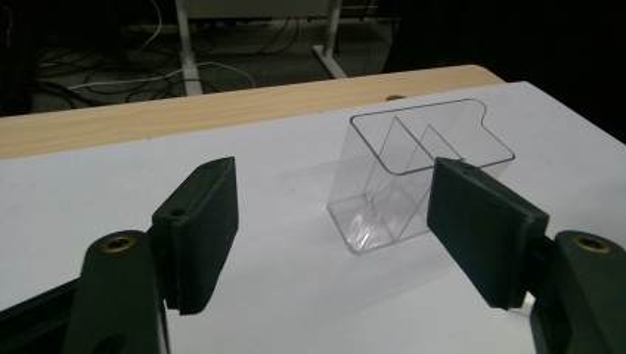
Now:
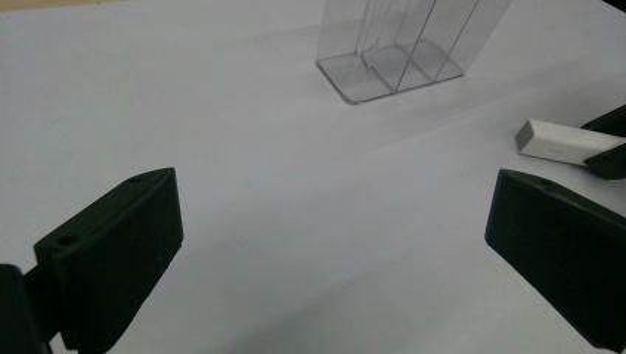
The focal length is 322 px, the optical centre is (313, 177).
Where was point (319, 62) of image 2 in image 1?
[330, 206]
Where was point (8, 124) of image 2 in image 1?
[66, 271]
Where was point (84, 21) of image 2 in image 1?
[135, 158]
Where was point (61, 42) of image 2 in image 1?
[115, 181]
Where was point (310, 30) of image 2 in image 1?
[325, 167]
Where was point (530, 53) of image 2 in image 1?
[525, 192]
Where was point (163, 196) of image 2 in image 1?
on the gripper
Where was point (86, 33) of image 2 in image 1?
[135, 171]
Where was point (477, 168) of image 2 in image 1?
[466, 329]
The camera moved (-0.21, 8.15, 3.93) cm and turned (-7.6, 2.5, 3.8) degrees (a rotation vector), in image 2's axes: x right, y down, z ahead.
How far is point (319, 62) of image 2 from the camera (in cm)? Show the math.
Match in image 1: (330, 206)
Lens distortion: small
Corrected for the turn = (330, 206) rotated by (7.6, -2.5, -3.8) degrees = (316, 162)
Parallax in y = 162 - 62 = 100 px
Pixels from centre = 162 - 177 = -15 px
Depth = (focal length · move down - pixels from centre · move ahead) / parallax = (322 · 8.15 - (-15) · 3.93) / 100 = (2624.3 - (-58.95)) / 100 = 2683.25 / 100 = 26.8 cm
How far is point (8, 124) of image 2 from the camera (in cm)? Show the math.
Match in image 1: (66, 271)
Lens distortion: small
Corrected for the turn = (66, 271) rotated by (7.6, -2.5, -3.8) degrees = (57, 245)
Parallax in y = 245 - 124 = 121 px
Pixels from centre = 245 - 177 = 68 px
Depth = (focal length · move down - pixels from centre · move ahead) / parallax = (322 · 8.15 - 68 · 3.93) / 121 = (2624.3 - 267.24) / 121 = 2357.06 / 121 = 19.5 cm
